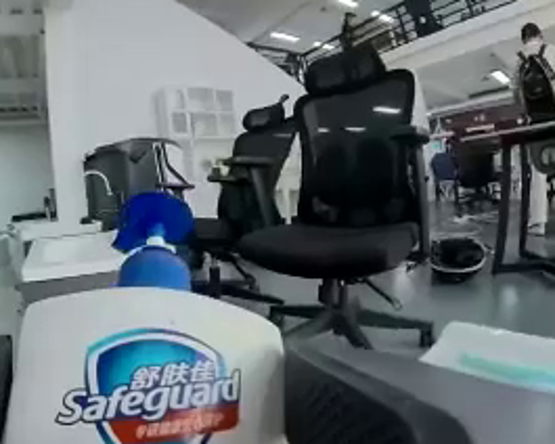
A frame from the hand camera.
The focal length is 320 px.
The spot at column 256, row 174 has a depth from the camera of 4.2 feet.
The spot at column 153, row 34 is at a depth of 10.8 feet.
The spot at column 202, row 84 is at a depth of 12.2 feet.
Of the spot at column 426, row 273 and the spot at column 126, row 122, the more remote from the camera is the spot at column 126, row 122.
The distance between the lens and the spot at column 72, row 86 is 7.0 feet.
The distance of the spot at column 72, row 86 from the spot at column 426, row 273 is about 10.0 feet.
